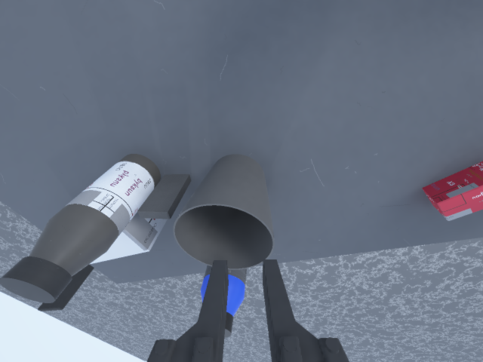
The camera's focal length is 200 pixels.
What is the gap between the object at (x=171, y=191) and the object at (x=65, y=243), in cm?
0.5 cm
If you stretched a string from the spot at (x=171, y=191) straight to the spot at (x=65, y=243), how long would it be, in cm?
8.3 cm
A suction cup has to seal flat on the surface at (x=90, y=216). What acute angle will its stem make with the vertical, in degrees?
90°
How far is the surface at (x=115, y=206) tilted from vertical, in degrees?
0°
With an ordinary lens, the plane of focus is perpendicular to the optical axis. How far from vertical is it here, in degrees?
53°
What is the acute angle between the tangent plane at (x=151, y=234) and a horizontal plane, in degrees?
90°
